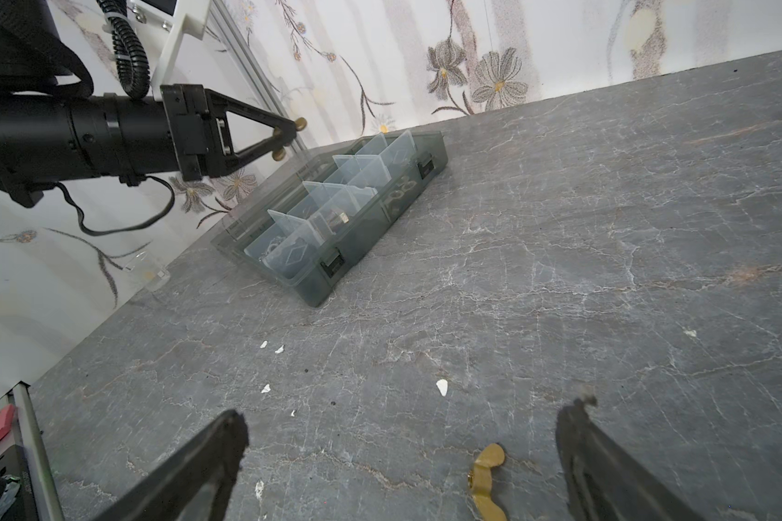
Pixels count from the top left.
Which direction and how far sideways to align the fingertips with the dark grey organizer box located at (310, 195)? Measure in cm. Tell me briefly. 12.9 cm to the left, approximately.
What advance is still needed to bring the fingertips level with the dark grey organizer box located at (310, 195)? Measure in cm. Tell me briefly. 39.3 cm forward.
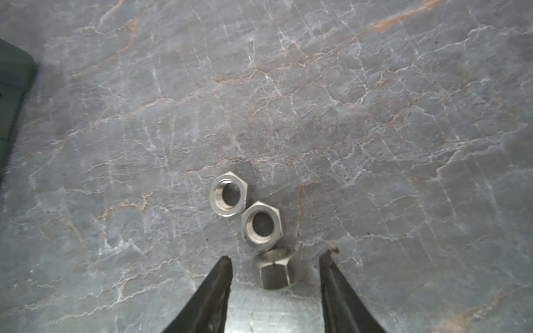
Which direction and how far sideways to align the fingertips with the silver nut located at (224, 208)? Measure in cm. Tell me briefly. 3.0 cm to the left, approximately.
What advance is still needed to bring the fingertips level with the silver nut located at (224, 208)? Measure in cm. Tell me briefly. 3.0 cm forward.
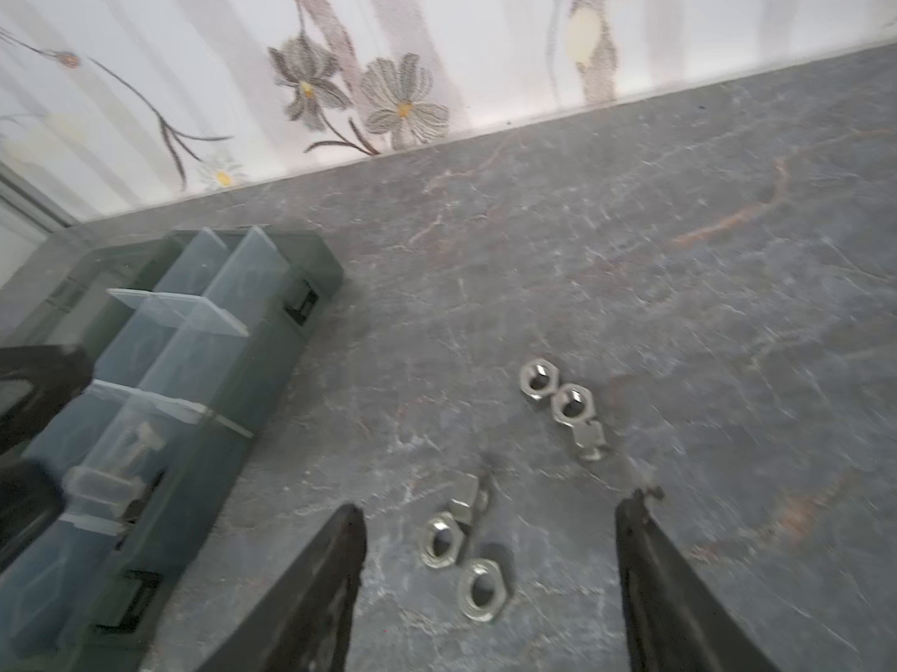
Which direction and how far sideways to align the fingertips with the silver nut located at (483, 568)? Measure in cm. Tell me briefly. 0.1 cm to the right, approximately.
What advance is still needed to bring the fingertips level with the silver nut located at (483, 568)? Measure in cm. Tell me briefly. 7.6 cm forward.
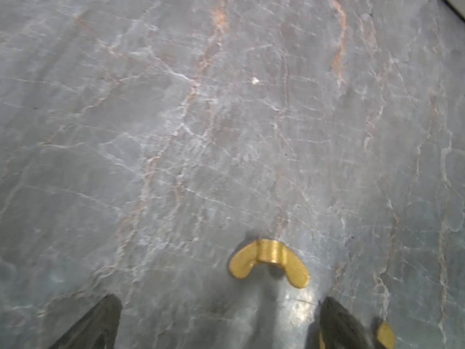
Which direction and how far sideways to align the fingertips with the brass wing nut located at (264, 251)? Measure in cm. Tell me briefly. 2.3 cm to the right, approximately.
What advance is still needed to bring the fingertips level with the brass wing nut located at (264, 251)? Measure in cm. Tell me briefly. 2.2 cm forward.
